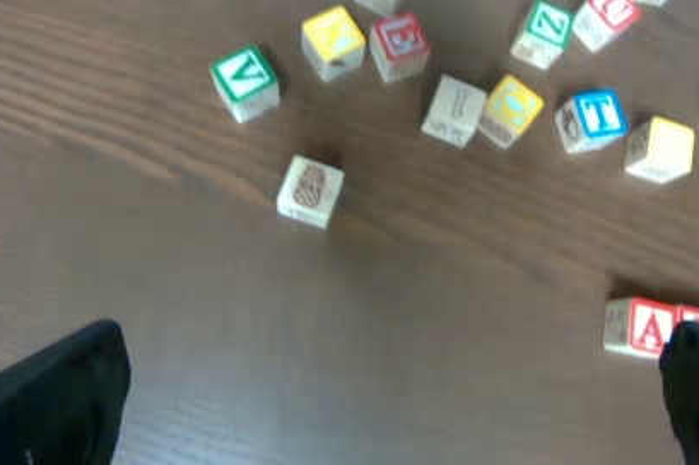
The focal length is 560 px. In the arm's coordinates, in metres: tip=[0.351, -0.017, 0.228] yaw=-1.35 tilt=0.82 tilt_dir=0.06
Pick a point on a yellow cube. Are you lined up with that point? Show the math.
Yellow cube: pixel (513, 105)
Spot straight below the gripper: (316, 359)
Gap right in the image ≈ 0.114 m
Gap up in the image ≈ 0.150 m
Image right, in the arm's axes = (cos(yaw), sin(yaw)) = (cos(-1.35), sin(-1.35)) = (0.219, -0.976)
Image up, in the arm's axes = (-sin(yaw), cos(yaw)) = (0.976, 0.219)
Move = gap right × image right + gap up × image up = 0.114 × (0.219, -0.976) + 0.150 × (0.976, 0.219) = (0.171, -0.078) m
Goal = tip + move = (0.351, -0.017) + (0.171, -0.078) = (0.522, -0.095) m
Distance to move = √(0.171² + (-0.078)²) = 0.188 m
Lined up (within 0.02 m)? 0.188 ≥ 0.02, so no
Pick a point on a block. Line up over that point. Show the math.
Block: pixel (457, 106)
Spot straight below the gripper: (316, 359)
Gap right in the image ≈ 0.077 m
Gap up in the image ≈ 0.146 m
Image right, in the arm's axes = (cos(yaw), sin(yaw)) = (cos(-1.35), sin(-1.35)) = (0.219, -0.976)
Image up, in the arm's axes = (-sin(yaw), cos(yaw)) = (0.976, 0.219)
Move = gap right × image right + gap up × image up = 0.077 × (0.219, -0.976) + 0.146 × (0.976, 0.219) = (0.159, -0.043) m
Goal = tip + move = (0.351, -0.017) + (0.159, -0.043) = (0.510, -0.060) m
Distance to move = √(0.159² + (-0.043)²) = 0.165 m
Lined up to begin with (within 0.02 m)? 0.165 ≥ 0.02, so no
